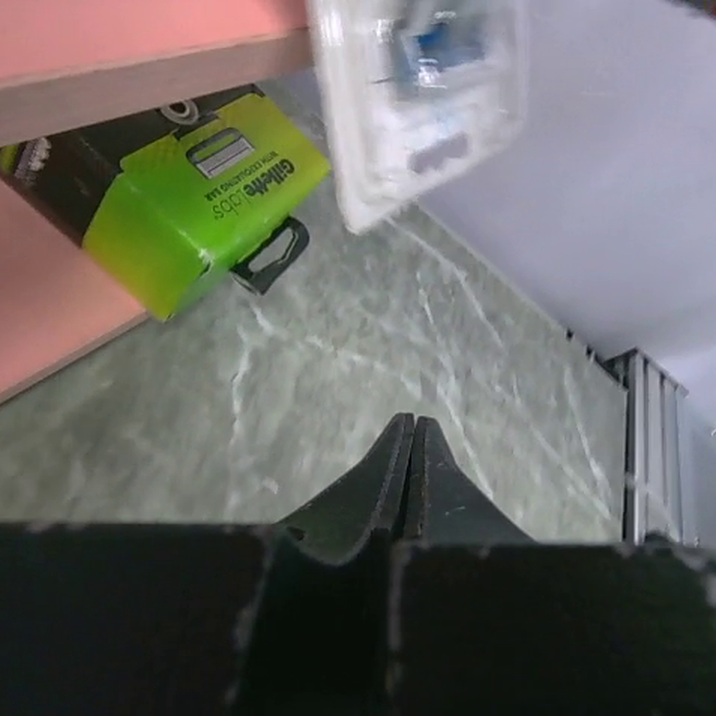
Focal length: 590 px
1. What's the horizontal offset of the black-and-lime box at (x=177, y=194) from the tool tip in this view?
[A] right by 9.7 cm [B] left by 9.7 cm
B
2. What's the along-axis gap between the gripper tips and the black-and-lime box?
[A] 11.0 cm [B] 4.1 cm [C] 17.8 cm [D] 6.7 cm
A
